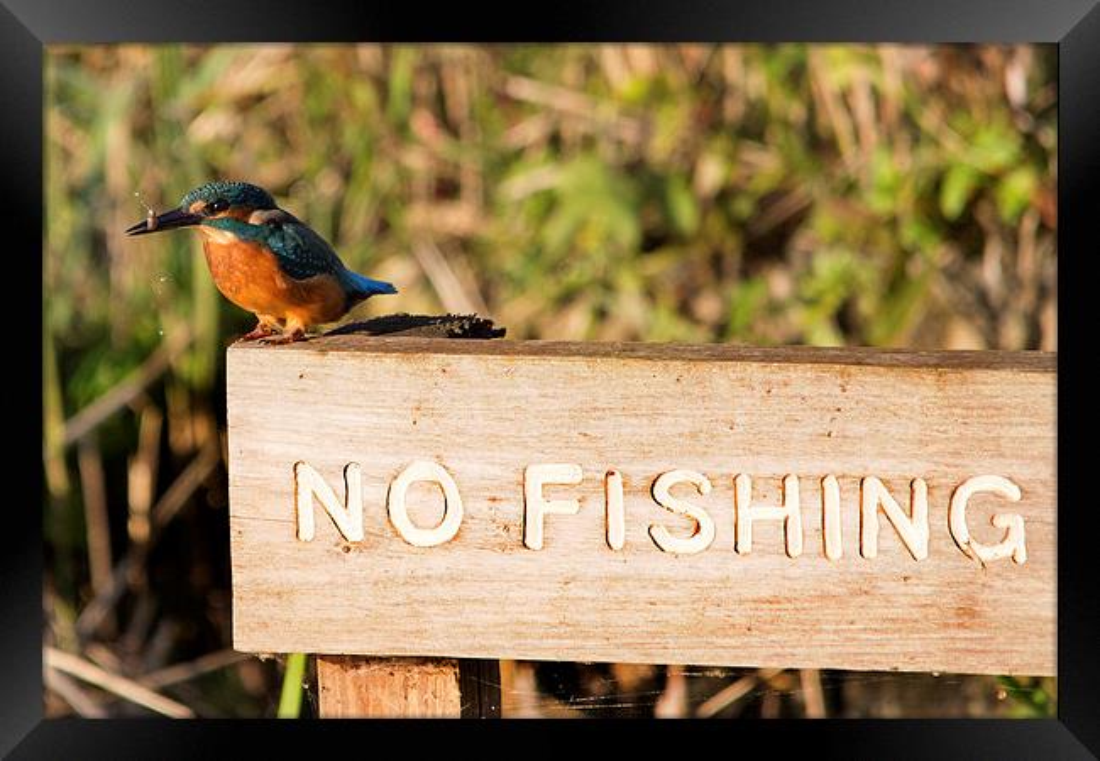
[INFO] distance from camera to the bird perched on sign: 4.1 feet.
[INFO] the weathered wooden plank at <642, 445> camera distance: 4.0 feet.
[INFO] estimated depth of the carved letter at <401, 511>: 4.0 feet.
